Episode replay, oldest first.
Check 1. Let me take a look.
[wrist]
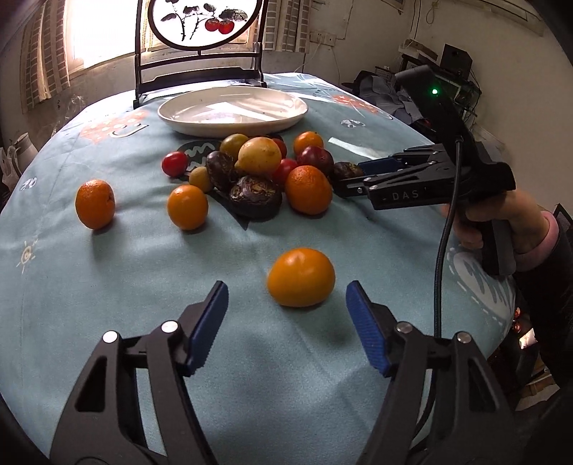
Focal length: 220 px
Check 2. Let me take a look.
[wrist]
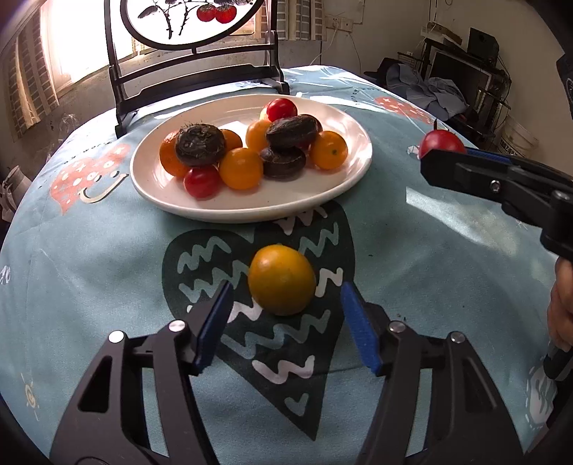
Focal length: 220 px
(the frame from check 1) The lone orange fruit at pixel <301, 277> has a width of 0.04 m.
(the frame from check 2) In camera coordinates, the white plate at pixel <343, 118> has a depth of 0.25 m.
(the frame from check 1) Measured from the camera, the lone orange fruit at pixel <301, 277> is 0.12 m away.
